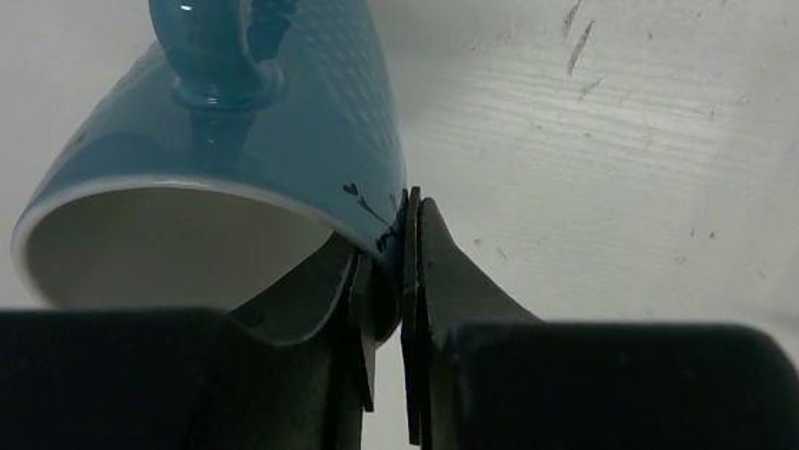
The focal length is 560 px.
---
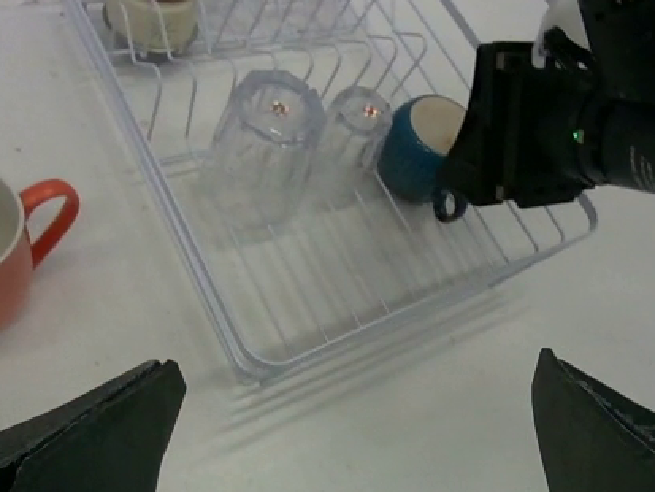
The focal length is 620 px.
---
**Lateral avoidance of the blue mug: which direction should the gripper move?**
left

